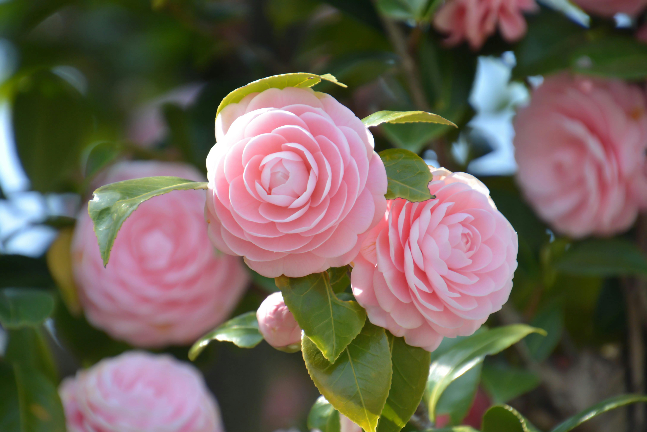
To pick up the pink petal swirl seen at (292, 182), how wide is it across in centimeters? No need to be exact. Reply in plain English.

The real width of the pink petal swirl seen at (292, 182) is roughly 8 cm.

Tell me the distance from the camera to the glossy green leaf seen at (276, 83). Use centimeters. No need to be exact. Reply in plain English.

In camera coordinates, the glossy green leaf seen at (276, 83) has a depth of 34 cm.

